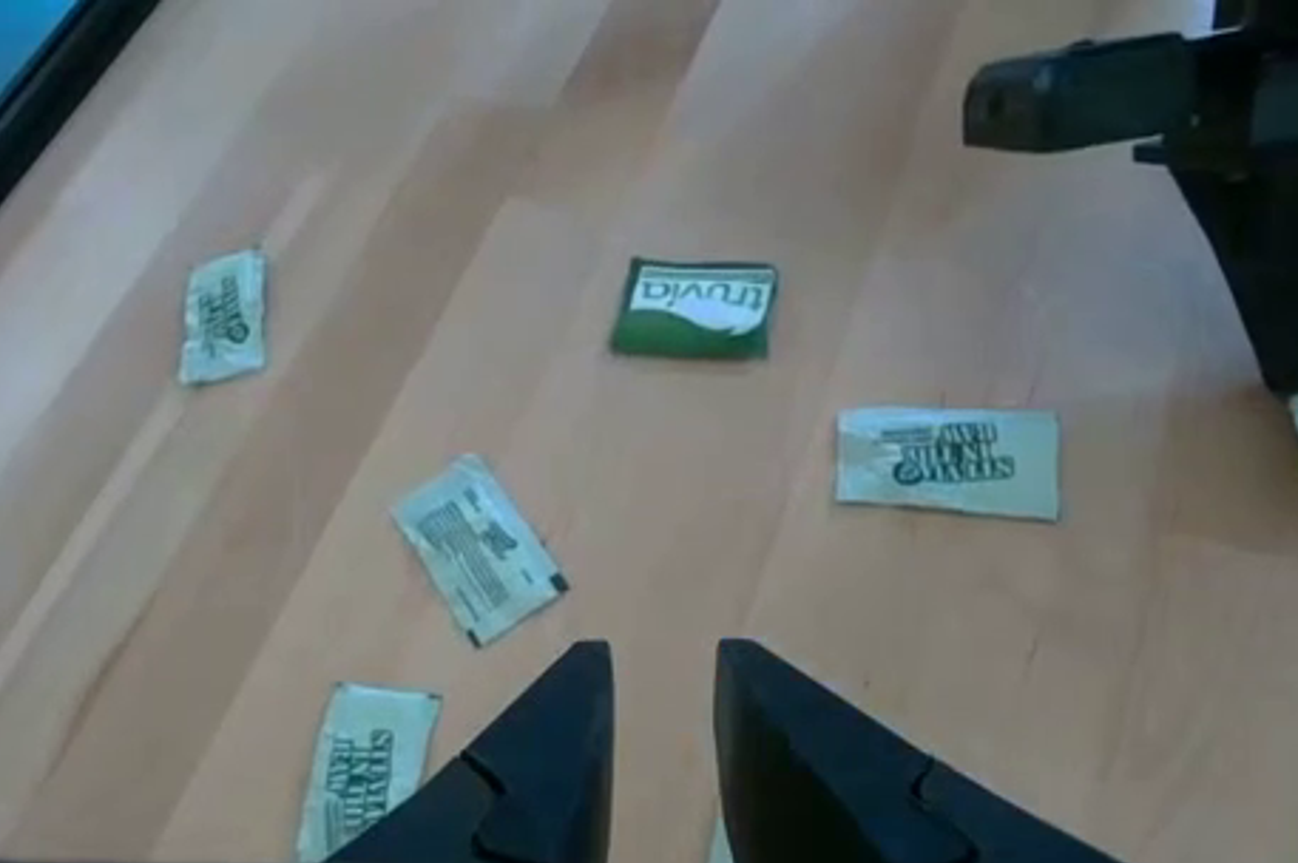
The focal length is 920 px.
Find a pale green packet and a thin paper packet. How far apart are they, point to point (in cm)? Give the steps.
Pale green packet: at (379, 725), depth ≈ 27.4 cm
Thin paper packet: at (958, 458), depth ≈ 27.5 cm
Gap in the image plane ≈ 19.1 cm
Depth gap = 27.5 - 27.4 = 0.1 cm
Distance = √(gap in the image plane² + depth gap²) = √(19.1² + 0.1²) = 19.1 cm
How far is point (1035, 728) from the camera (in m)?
0.239
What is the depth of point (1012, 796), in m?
0.233
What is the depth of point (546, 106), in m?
0.380
